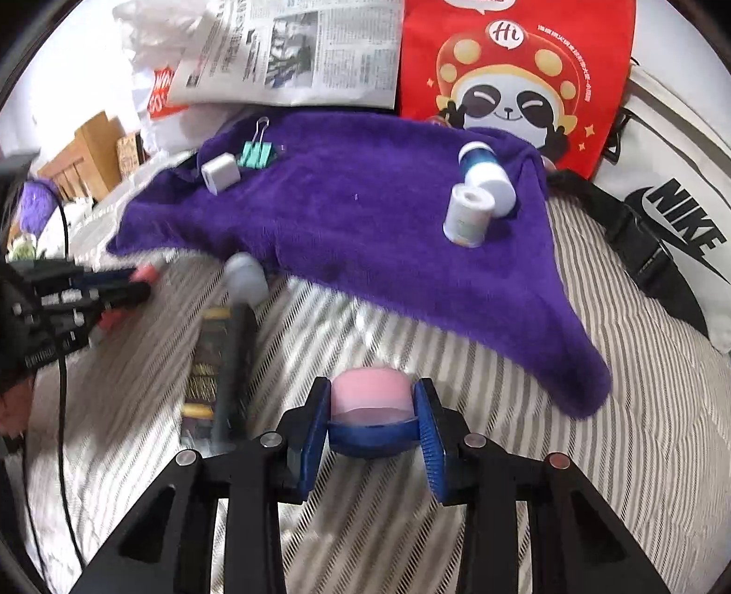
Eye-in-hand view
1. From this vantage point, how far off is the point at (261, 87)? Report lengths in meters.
0.254
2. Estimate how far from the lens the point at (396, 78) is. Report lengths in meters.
0.236
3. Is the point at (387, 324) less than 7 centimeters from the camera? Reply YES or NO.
NO
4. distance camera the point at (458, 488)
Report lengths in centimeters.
5.8
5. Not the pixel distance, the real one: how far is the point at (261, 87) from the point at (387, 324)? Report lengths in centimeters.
31.4
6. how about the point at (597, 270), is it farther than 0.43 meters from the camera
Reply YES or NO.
NO
